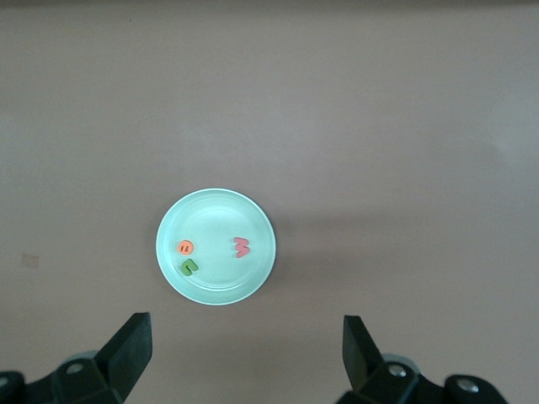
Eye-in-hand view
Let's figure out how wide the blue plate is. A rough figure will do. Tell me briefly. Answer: Probably around 196 millimetres.
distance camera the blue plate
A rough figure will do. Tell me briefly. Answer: Maybe 560 millimetres.
